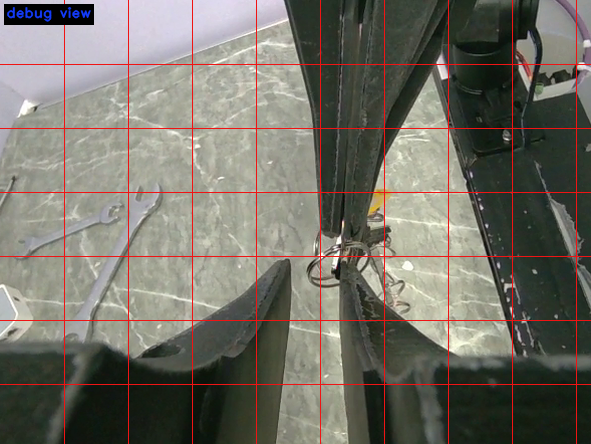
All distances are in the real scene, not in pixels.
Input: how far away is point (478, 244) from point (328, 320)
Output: Estimated: 6.2 in.
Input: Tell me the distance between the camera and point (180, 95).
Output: Close to 25.9 in.
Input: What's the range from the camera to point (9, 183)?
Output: The depth is 28.0 in.
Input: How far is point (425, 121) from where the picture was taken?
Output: Looks like 18.6 in.
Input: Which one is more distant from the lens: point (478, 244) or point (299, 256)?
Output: Point (299, 256) is deeper.
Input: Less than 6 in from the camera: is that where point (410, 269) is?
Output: No
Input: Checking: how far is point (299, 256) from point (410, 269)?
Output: It comes to 4.6 in.
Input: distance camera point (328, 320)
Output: It's 16.2 in away.
